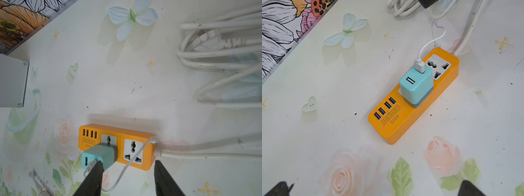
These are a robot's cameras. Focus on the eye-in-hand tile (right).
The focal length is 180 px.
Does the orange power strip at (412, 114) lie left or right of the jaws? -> right
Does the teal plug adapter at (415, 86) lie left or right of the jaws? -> right
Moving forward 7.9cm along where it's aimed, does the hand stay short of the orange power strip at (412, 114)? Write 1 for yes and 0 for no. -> 1
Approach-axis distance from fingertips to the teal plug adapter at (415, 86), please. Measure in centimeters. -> 14
